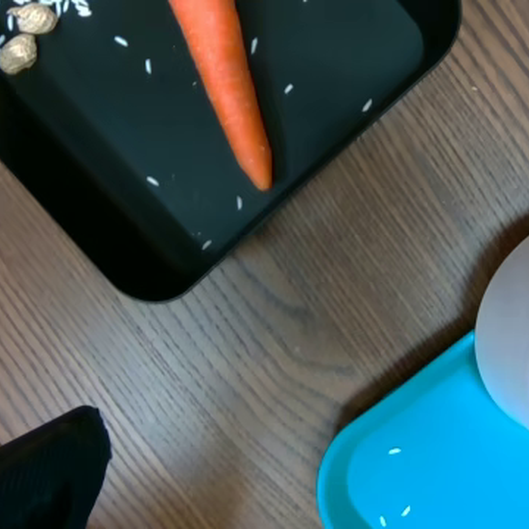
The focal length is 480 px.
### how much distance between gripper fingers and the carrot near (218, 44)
Distance is 17.6 centimeters.

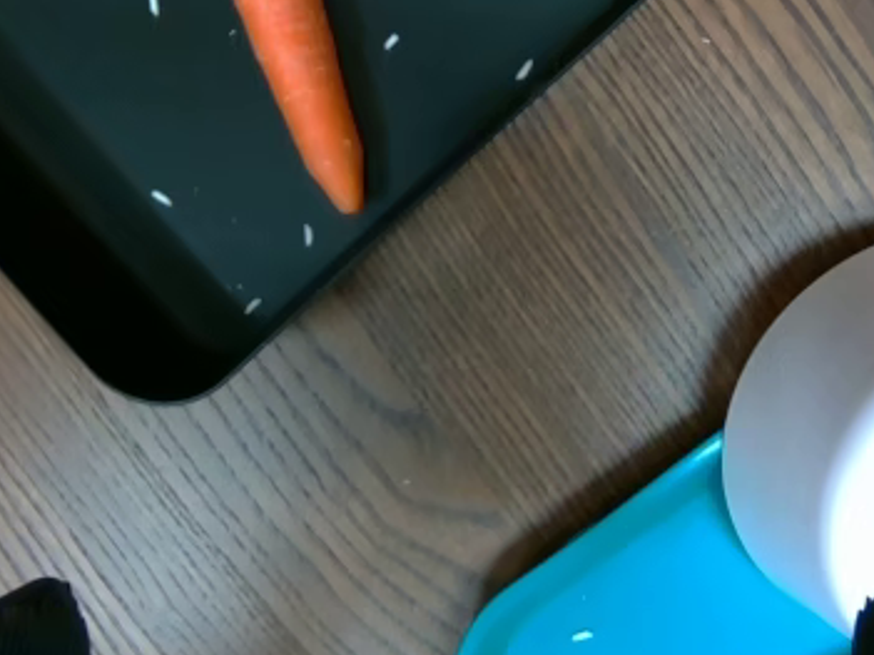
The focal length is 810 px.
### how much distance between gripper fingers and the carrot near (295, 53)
Distance is 16.4 centimeters.

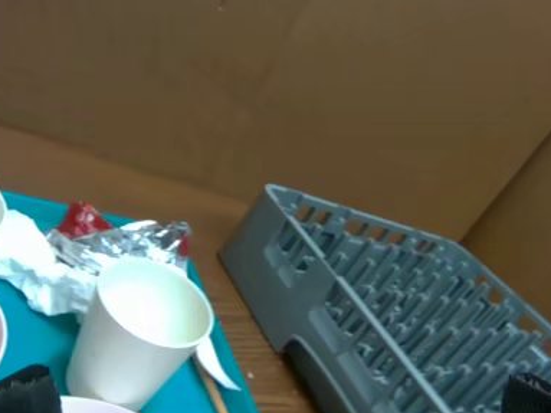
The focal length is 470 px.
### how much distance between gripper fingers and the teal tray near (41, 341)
Distance is 28.3 centimeters.

